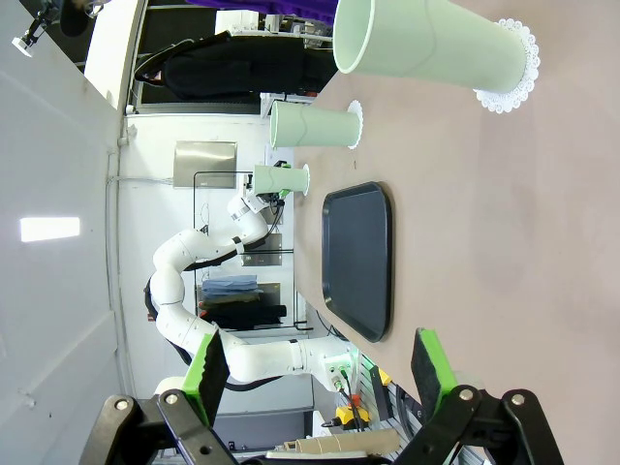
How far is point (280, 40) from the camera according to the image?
84.91 inches

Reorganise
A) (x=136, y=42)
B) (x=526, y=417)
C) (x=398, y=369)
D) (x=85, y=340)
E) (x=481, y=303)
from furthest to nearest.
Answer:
(x=136, y=42) > (x=85, y=340) > (x=398, y=369) > (x=481, y=303) > (x=526, y=417)

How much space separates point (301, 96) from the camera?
3112 millimetres

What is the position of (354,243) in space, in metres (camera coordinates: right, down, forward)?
(0.073, 0.003, 0.666)

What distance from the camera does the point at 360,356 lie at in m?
1.003

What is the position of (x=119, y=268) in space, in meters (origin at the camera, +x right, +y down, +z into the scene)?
(-2.477, 0.340, 3.976)

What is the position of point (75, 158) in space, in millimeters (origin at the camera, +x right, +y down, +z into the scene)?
(-2327, -808, 2786)

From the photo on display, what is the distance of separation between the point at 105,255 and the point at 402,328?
4.074m

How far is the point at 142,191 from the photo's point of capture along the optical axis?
405.1 cm

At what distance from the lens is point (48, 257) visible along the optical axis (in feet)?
7.796

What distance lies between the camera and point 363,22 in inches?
10.47

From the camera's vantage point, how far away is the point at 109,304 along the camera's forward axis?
3680 millimetres

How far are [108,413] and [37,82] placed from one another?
3056 millimetres

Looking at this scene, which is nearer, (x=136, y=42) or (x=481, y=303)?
(x=481, y=303)

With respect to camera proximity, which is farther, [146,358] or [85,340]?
[146,358]

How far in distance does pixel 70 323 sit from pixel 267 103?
113.41 inches

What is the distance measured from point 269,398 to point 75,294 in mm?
2798

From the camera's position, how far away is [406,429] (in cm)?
72.4

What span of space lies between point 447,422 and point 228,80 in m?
2.483

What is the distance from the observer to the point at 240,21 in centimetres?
274.7

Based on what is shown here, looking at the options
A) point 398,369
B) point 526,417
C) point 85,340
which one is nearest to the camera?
point 526,417

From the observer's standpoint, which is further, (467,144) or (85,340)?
(85,340)

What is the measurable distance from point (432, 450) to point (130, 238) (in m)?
4.589
